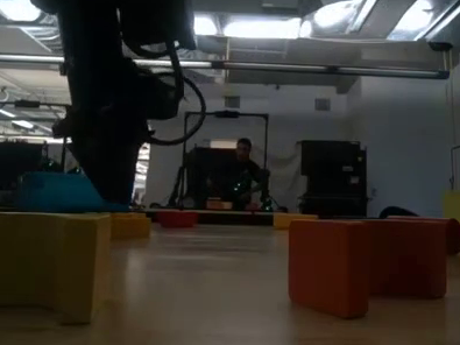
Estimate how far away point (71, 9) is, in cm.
35.6
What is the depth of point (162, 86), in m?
0.410
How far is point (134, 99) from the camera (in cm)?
31.6
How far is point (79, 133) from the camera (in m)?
0.400
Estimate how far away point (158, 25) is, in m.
0.364
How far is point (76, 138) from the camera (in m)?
0.404
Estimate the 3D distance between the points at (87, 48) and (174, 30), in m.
0.082
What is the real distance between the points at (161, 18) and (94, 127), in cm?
13.7
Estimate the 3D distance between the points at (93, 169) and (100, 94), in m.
0.084
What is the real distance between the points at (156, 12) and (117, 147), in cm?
13.4
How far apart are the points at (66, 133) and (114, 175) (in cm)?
12.6
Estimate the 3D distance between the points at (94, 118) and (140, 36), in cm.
9.9
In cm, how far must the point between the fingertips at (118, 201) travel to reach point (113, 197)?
1.6
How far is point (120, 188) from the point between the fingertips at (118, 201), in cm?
2.9
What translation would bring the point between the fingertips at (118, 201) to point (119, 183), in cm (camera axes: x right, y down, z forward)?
1.0, -1.9, -2.4
